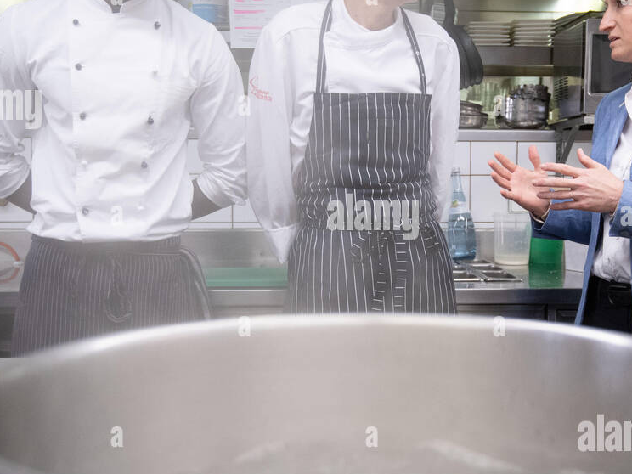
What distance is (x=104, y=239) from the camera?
4.79ft

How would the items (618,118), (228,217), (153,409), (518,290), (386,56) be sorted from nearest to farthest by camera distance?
(153,409), (618,118), (386,56), (518,290), (228,217)

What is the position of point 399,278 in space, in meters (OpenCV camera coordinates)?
(0.16, 0.08, 1.52)

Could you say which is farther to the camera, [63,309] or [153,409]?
[63,309]

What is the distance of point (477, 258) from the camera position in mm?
2355

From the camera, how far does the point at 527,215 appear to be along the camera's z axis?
7.39 ft

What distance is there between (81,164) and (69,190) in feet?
0.18

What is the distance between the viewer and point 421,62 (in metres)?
1.56

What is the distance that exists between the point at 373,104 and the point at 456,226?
84 cm

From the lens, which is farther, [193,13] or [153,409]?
[193,13]

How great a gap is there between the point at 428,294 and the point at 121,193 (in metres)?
0.61

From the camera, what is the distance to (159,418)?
1.55 feet

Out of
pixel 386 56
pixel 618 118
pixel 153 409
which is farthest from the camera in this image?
pixel 386 56

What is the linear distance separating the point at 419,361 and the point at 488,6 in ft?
8.25

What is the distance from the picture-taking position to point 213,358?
488 millimetres

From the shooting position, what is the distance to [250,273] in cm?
208

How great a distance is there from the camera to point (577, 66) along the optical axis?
2.12 m

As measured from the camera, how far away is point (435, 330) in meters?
0.50

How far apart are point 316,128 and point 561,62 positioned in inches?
38.7

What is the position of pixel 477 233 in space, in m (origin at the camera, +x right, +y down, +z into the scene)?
(0.49, -0.01, 2.37)

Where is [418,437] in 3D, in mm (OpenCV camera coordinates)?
(67, 132, 514)

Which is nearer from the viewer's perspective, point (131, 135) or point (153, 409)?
point (153, 409)

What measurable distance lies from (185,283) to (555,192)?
0.76m
